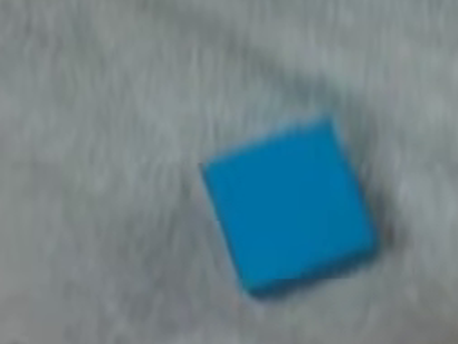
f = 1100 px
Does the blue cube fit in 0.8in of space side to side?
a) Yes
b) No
b)

